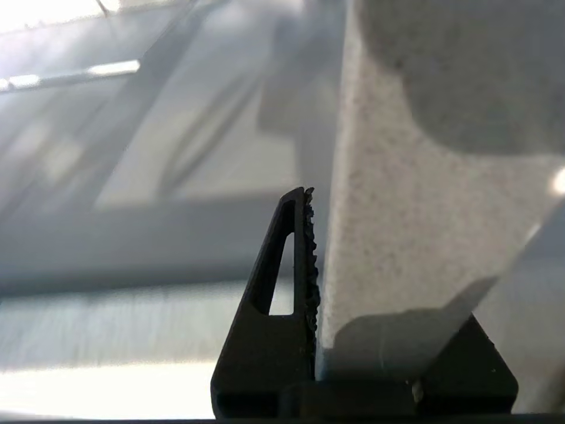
Q: State how much farther from the camera point (143, 185) is than point (148, 362). In centimetres, please.
A: 13.2 centimeters
Q: What's the straight distance from point (312, 107) over to point (10, 26) in centimetres?
A: 76.5 centimeters
Q: By how much does the camera's distance to point (10, 26) exceed its distance to point (228, 270) in centimetres?
A: 56.1 centimeters
Q: How far from the camera would you say point (312, 107) is in centimetres?
A: 33.4 centimeters
Q: Quick check: how far is point (148, 362) from point (143, 185) in centimetres?
A: 16.1 centimeters
Q: Need to know the nearer one: point (67, 206) or point (113, 299).
A: point (113, 299)
Q: How far would I have to move to get from point (113, 299) to point (67, 206) in a straight line in centimetres?
A: 13.3 centimeters
